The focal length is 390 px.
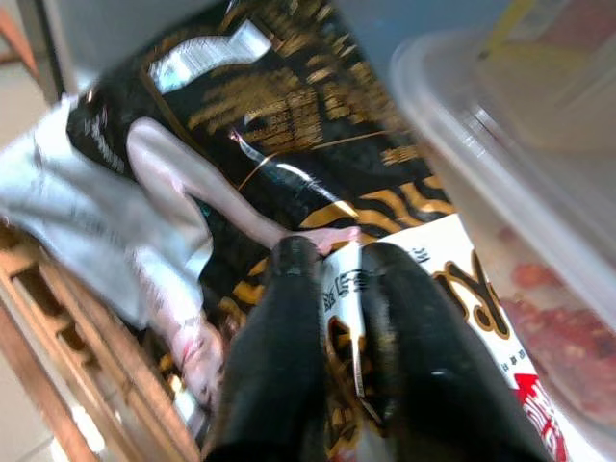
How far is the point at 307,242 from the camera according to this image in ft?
0.316

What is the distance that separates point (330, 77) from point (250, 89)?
0.024 meters

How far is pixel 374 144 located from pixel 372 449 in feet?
0.247

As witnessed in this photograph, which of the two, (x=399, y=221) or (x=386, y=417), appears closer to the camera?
(x=386, y=417)

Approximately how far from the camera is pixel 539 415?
93 millimetres

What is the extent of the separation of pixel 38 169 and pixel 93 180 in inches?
1.00

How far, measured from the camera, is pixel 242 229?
12.0 centimetres

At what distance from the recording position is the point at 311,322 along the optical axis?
0.063 meters

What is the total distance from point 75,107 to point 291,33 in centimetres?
8.0

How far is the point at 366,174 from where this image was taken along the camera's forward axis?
10.9cm

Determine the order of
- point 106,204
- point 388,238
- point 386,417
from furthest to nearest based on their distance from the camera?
point 106,204 → point 388,238 → point 386,417

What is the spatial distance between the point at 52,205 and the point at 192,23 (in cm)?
8.6

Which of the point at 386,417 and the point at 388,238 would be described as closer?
the point at 386,417

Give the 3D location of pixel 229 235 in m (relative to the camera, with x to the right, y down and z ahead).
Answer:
(-0.025, 0.003, 0.123)

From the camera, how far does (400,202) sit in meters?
0.106

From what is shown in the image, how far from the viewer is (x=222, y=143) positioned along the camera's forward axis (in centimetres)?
11.4

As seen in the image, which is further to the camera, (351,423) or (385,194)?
(385,194)

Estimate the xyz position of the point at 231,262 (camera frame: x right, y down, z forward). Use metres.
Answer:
(-0.025, 0.011, 0.127)

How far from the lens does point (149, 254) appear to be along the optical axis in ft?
0.445

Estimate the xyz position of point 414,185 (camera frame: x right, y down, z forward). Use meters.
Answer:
(0.029, -0.012, 0.107)

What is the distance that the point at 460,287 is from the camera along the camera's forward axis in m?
0.098

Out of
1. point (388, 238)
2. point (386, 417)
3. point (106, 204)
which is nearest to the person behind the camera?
point (386, 417)

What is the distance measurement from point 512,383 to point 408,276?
3.8 centimetres
